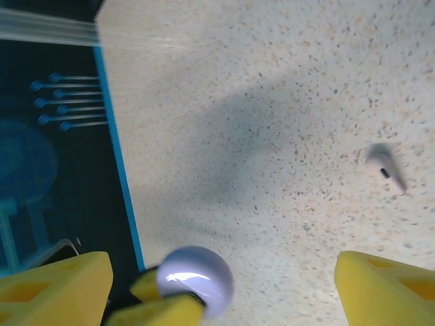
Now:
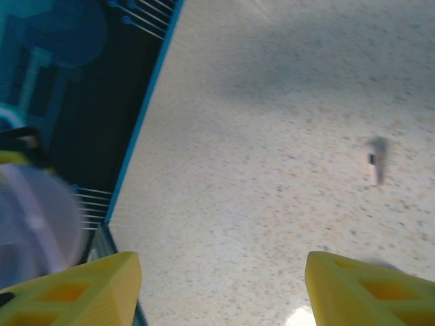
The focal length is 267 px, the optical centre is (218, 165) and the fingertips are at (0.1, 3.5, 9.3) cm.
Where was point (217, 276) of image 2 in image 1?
out of view
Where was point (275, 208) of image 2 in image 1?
[314, 247]
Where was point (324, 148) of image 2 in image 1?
[327, 173]
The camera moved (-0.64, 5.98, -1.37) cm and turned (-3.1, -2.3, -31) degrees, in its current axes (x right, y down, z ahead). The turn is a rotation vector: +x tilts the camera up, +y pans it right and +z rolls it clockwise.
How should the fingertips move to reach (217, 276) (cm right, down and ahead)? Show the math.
Same point in image 1: out of view, so can't triangulate
Depth by eye ≈ 30.8 cm
Right of the camera = (x − centre x) × depth ÷ focal length = (217 − 218) × 30.8 ÷ 267 = -0.1 cm
Down from the camera = (y − centre y) × depth ÷ focal length = (276 − 165) × 30.8 ÷ 267 = 12.8 cm
From the fingertips = (right, down, depth) − fingertips = (-0.1, 12.8, 30.8) − (0.1, 3.5, 9.3) = (-0.2, 9.3, 21.5) cm
Would closing now pinch that exact spot? no
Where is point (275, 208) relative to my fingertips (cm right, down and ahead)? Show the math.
Same point in image 1: (314, 247)
Lens distortion: small
Without the rotation = (314, 247) rotated by (3.1, 2.3, 31) degrees = (272, 273)
Disparity in y = 273 − 208 = 65 px
Pixels from centre = 273 − 165 = 108 px
Depth = (focal length × move down − pixels from centre × move ahead) ÷ disparity = (267 × 5.98 − 108 × (-1.37)) ÷ 65 = (1596.66 − (-147.96)) ÷ 65 = 1744.62 ÷ 65 = 26.8 cm
Right of the camera = (x − centre x) × depth ÷ focal length = (275 − 218) × 26.8 ÷ 267 = 5.7 cm
Down from the camera = (y − centre y) × depth ÷ focal length = (208 − 165) × 26.8 ÷ 267 = 4.3 cm
From the fingertips = (right, down, depth) − fingertips = (5.7, 4.3, 26.8) − (0.1, 3.5, 9.3) = (5.6, 0.8, 17.5) cm
Would closing now pinch that exact spot? no
